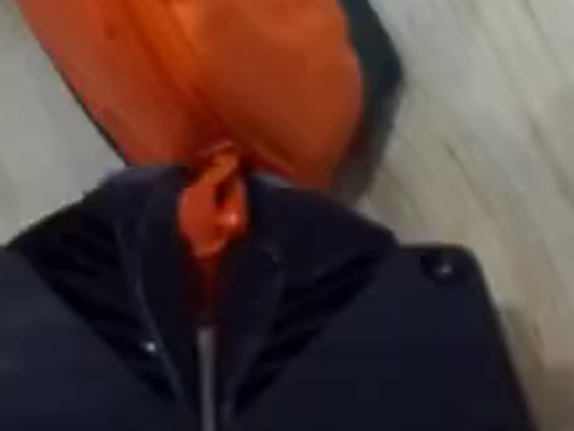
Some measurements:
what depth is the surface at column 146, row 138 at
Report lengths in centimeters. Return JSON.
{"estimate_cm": 20.8}
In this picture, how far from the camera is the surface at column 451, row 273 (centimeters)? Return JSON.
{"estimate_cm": 16.1}
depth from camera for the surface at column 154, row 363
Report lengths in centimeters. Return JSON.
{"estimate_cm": 14.5}
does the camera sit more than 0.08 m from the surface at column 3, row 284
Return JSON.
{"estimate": true}
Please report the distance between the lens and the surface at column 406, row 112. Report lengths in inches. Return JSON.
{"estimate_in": 10.5}
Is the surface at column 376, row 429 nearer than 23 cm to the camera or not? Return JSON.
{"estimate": true}
